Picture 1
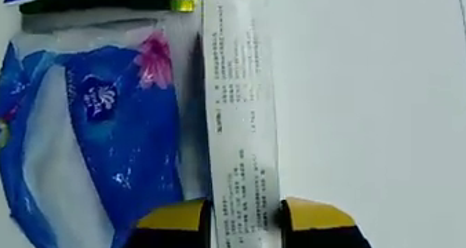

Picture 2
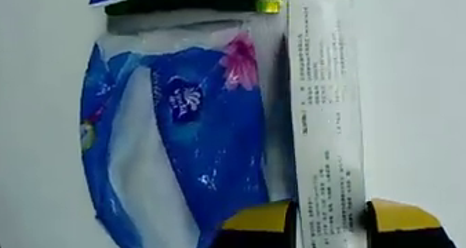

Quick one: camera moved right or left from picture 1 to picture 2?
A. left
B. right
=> A. left
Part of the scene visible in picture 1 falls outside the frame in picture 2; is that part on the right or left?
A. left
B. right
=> B. right
